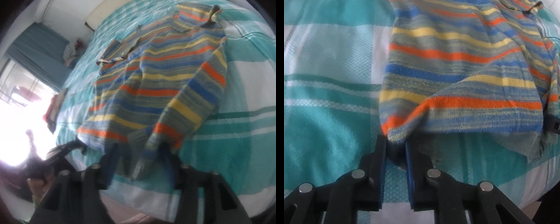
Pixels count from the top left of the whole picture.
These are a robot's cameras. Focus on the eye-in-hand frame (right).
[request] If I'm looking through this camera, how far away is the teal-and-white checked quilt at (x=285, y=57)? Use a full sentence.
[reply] From where the picture was taken, the teal-and-white checked quilt at (x=285, y=57) is about 12.2 cm away.
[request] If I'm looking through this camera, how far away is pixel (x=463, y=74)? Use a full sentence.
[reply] From where the picture was taken, pixel (x=463, y=74) is about 17.1 cm away.
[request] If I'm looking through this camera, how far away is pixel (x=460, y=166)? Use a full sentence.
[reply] From where the picture was taken, pixel (x=460, y=166) is about 14.1 cm away.
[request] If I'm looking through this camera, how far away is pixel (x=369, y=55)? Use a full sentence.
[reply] From where the picture was taken, pixel (x=369, y=55) is about 15.3 cm away.
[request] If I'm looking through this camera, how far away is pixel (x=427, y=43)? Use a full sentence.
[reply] From where the picture was taken, pixel (x=427, y=43) is about 17.0 cm away.
